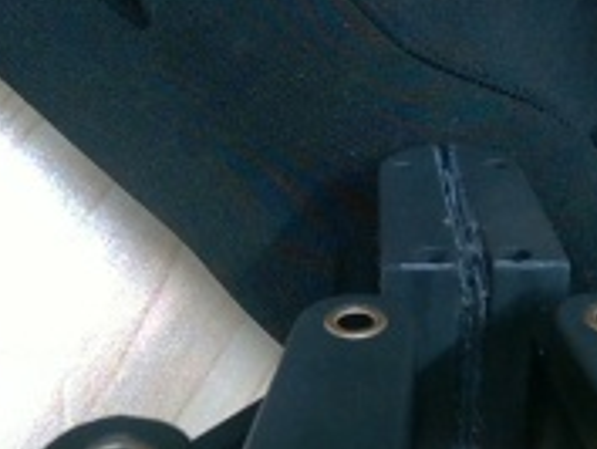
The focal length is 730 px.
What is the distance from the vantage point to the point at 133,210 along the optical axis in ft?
0.38

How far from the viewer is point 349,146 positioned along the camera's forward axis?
104mm

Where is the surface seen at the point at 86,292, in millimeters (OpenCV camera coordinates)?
(-31, 10, 115)

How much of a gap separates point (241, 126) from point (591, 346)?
56 millimetres

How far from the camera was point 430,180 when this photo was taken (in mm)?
98

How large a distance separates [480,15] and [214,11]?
4.4cm

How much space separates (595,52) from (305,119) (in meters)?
0.06

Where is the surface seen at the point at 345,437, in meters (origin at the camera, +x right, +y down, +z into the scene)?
(0.004, 0.017, 0.060)

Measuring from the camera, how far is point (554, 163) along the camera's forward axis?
0.11 meters

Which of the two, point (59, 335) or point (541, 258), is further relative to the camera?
point (59, 335)

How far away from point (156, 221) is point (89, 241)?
0.49 inches

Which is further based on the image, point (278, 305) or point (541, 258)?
point (278, 305)

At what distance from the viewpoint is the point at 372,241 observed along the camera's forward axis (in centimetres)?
10.2

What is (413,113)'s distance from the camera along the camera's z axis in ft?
0.35

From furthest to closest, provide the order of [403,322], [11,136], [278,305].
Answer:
[11,136] > [278,305] > [403,322]

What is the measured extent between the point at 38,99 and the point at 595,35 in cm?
9.2

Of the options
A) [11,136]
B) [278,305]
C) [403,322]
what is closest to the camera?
[403,322]

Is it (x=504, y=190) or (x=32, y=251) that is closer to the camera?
(x=504, y=190)

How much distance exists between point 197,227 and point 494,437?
0.155 ft

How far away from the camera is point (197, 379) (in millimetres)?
113

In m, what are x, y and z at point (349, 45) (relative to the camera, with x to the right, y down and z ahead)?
(0.008, -0.026, 0.106)

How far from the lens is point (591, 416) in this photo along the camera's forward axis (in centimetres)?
6.3

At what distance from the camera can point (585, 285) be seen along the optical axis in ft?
0.34
